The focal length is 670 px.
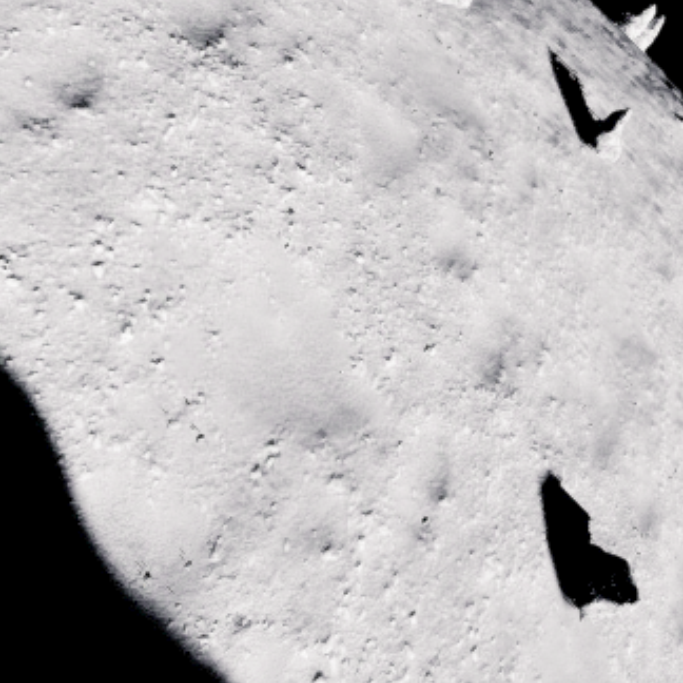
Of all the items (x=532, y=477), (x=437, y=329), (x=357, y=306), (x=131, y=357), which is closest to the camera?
(x=131, y=357)

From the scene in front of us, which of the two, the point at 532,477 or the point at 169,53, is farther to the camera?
the point at 532,477

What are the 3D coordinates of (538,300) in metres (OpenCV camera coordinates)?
(2.20, -0.52, 7.74)

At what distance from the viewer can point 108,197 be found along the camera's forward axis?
4.18 m

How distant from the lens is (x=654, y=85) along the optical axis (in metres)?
16.1

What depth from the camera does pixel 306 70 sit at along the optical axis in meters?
5.89

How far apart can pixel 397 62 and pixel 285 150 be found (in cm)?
240

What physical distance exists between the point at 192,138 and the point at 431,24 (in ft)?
14.5

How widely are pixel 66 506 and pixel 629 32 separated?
34.2 m

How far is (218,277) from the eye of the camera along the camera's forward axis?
15.4 feet

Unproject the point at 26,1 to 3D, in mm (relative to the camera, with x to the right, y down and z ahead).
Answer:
(-2096, -2255, 4056)

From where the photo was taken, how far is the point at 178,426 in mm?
4275

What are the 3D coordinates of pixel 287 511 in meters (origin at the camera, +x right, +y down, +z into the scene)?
(-0.37, 1.08, 4.76)

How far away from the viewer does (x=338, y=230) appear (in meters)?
5.64

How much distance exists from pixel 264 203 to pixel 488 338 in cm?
287

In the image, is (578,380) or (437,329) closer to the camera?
(437,329)

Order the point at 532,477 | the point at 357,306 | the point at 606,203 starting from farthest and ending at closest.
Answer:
1. the point at 606,203
2. the point at 532,477
3. the point at 357,306

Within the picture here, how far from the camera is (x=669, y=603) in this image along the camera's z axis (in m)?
8.42

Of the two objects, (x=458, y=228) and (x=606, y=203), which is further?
(x=606, y=203)

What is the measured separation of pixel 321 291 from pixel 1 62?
2794mm

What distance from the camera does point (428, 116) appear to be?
7.14m

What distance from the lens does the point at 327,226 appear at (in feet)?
18.3

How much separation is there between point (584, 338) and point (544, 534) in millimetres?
2563
